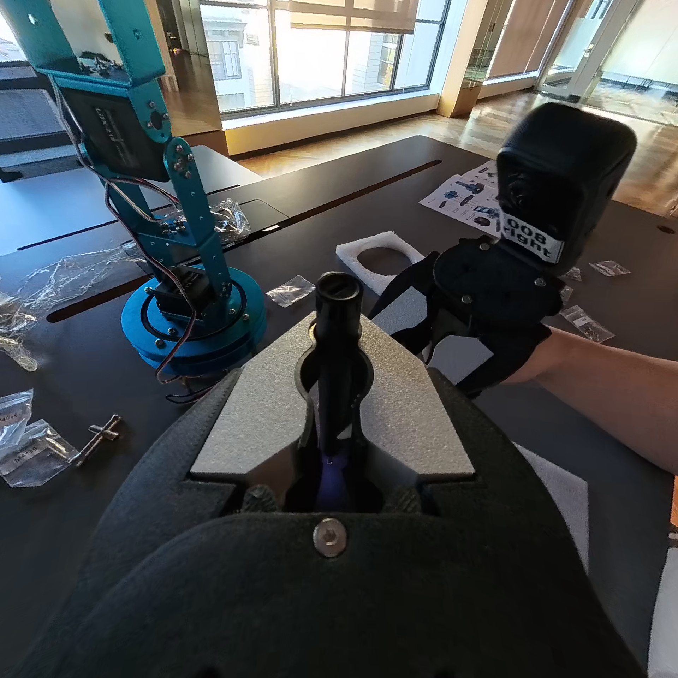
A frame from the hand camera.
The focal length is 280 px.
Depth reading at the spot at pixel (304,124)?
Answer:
364 centimeters.
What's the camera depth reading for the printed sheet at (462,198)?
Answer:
63 centimeters.
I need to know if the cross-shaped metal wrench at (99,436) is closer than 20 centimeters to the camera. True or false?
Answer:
False.
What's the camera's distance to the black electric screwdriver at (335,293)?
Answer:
10 centimeters.
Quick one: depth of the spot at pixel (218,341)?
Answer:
24 centimeters.
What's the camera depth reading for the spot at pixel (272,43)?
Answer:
313 centimeters.
